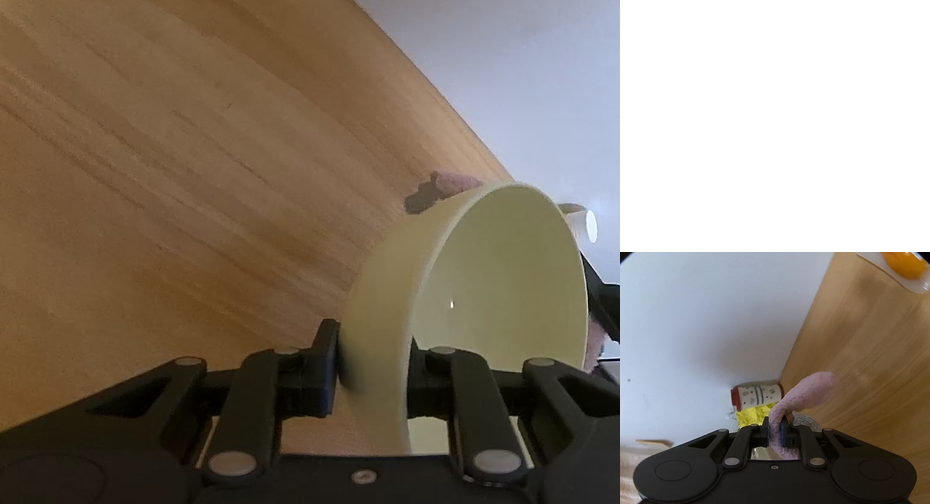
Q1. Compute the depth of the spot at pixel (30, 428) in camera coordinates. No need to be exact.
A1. 62 millimeters

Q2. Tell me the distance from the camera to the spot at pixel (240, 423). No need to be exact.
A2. 70 millimeters

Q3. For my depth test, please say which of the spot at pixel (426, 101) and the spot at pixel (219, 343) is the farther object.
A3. The spot at pixel (426, 101)

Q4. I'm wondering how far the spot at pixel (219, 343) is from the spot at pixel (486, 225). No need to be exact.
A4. 202 millimeters

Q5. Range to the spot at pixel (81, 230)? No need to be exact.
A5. 249 millimeters

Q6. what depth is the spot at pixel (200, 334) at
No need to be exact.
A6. 295 millimeters

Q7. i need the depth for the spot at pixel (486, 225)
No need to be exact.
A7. 172 millimeters

